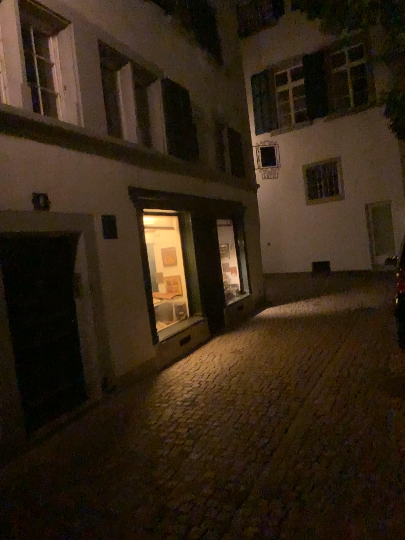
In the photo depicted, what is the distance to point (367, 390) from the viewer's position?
4445mm

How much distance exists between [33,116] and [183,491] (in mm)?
3505

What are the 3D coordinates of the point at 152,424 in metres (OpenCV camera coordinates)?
(-0.46, 1.49, 4.18)

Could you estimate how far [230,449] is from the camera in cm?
357

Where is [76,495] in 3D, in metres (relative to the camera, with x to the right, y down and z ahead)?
(-0.85, 1.58, 3.05)

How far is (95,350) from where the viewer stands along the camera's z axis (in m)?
4.99

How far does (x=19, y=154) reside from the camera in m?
4.05

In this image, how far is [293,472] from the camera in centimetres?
311

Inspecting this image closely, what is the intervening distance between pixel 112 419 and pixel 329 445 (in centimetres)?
207

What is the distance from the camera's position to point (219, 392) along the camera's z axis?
190 inches

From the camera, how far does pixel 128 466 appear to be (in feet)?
11.2

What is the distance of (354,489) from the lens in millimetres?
2797

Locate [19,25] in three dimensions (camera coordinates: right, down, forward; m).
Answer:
(-1.80, -2.35, 4.41)

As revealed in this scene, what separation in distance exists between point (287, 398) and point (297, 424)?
613 millimetres

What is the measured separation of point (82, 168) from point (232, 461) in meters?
3.33

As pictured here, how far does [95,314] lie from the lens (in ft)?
16.4
